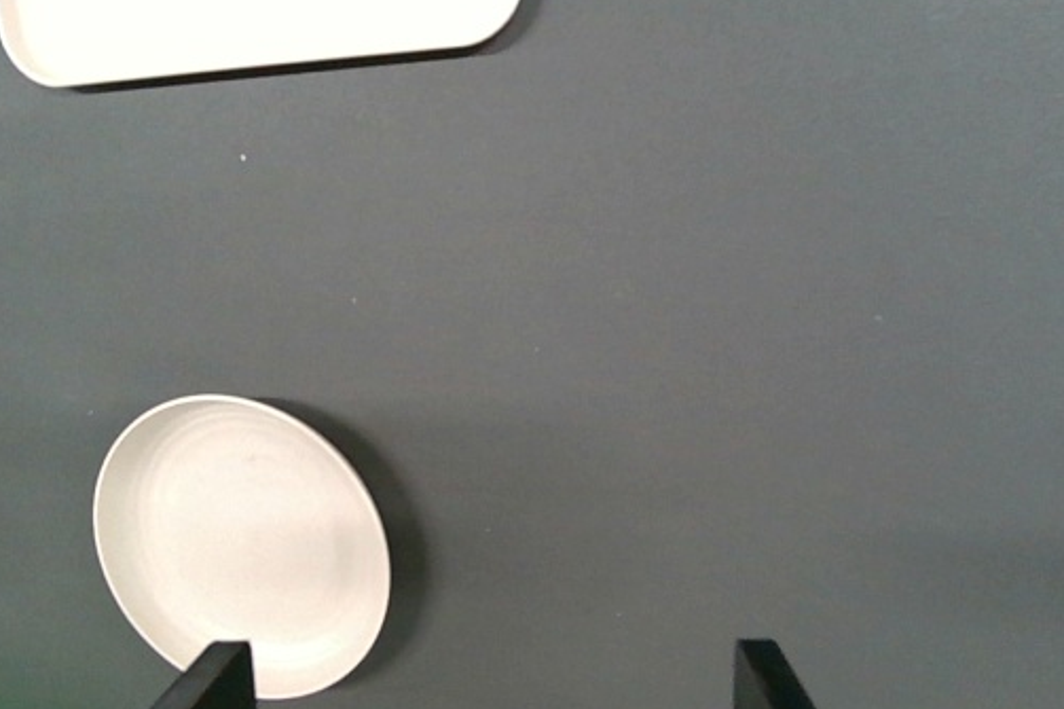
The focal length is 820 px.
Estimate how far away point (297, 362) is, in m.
0.48
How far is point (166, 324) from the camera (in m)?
0.49
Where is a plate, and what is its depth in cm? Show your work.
Pixel: (237, 525)
Edge pixels: (95, 490), (388, 596)
Size in the image = √((388 - 95)² + (596 - 490)²) = 312 px
Actual size ≈ 19.4 cm
Distance from the camera = focal length × actual size / size in the image = 820 × 19.4 / 312 = 51.0 cm
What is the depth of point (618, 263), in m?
0.43
